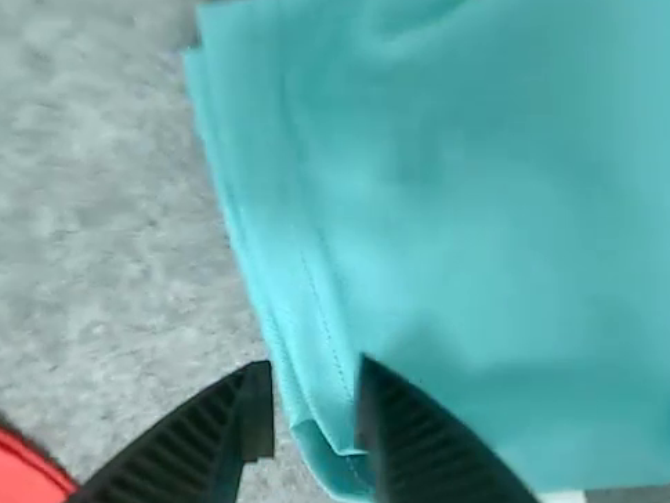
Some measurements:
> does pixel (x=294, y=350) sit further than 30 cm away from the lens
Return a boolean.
False
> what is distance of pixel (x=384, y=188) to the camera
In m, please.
0.156 m.
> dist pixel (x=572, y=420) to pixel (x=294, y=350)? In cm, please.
7.7 cm.
